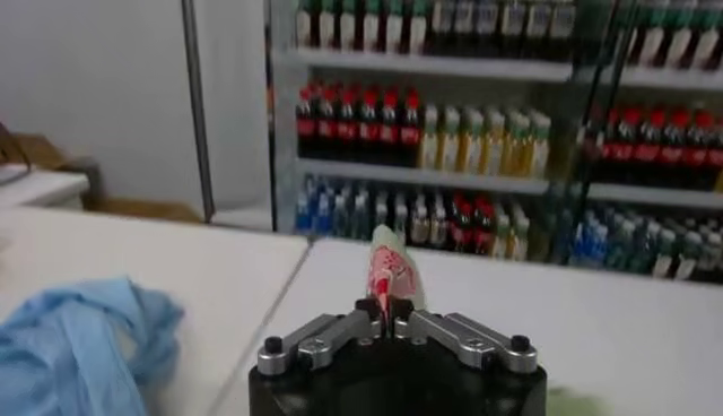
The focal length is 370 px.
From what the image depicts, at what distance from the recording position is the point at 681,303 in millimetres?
521

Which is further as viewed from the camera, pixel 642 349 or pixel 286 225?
pixel 286 225

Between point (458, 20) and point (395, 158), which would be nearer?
point (458, 20)

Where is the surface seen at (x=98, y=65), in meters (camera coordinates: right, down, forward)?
(-1.341, -0.759, 1.882)

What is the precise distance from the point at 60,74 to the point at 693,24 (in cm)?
267.5

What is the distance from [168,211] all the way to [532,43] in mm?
2021

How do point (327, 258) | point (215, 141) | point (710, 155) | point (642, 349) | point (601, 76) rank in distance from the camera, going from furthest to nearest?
point (215, 141), point (710, 155), point (601, 76), point (327, 258), point (642, 349)

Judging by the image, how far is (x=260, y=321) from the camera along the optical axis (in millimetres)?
446

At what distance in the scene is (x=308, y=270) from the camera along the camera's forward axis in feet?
1.803

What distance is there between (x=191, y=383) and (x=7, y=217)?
56.5 centimetres

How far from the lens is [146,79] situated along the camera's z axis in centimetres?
189.1

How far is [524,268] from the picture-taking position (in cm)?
58.8

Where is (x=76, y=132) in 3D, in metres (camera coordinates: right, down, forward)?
(-1.580, -0.449, 2.043)

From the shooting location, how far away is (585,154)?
3.650 feet

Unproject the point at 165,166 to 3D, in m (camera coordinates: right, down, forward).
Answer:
(-1.101, -0.265, 2.081)

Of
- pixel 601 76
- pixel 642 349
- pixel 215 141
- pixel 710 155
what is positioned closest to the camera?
pixel 642 349

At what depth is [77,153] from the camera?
6.872ft

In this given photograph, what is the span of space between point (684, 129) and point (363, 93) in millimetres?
1044

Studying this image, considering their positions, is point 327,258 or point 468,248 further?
point 468,248

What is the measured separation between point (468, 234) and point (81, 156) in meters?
2.151

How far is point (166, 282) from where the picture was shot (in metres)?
0.506

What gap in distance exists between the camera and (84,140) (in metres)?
2.061

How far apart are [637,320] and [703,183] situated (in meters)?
1.085
